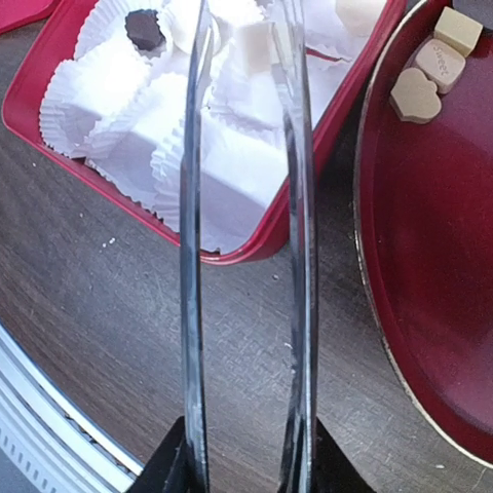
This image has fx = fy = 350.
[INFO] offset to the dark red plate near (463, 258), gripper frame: Right 11.1 cm, up 1.9 cm and forward 7.5 cm.
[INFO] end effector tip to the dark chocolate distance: 21.7 cm.
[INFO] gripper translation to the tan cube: Right 11.2 cm, up 13.7 cm and forward 10.7 cm.
